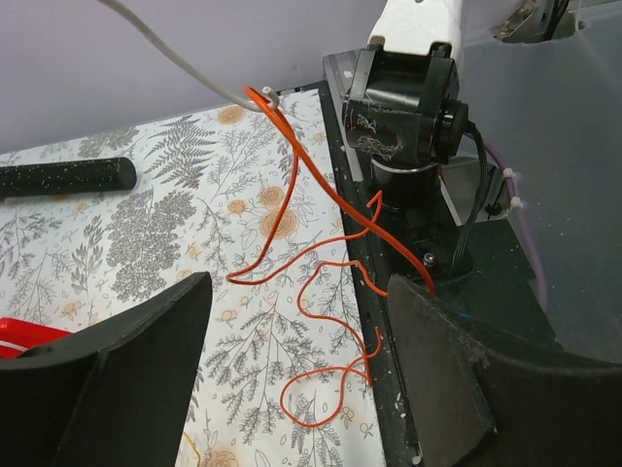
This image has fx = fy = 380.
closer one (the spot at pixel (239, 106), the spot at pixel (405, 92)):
the spot at pixel (405, 92)
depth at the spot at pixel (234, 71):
55.0 centimetres
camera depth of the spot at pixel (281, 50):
53.6 centimetres
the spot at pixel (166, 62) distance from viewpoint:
53.0 centimetres
